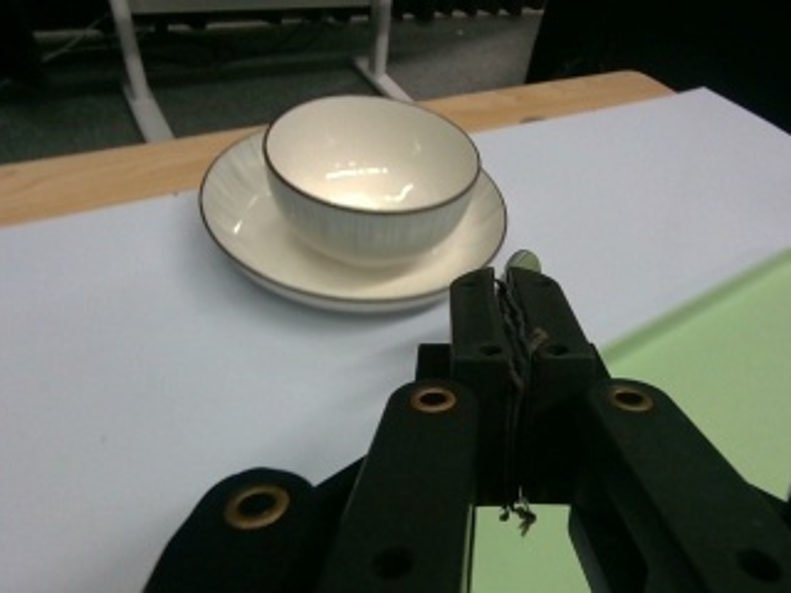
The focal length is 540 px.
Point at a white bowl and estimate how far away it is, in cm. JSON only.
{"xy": [372, 164], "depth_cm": 33.3}
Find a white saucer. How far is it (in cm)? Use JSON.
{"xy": [416, 277], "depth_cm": 31.4}
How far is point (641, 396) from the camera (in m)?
0.076
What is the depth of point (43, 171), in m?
0.365
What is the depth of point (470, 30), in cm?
232.4
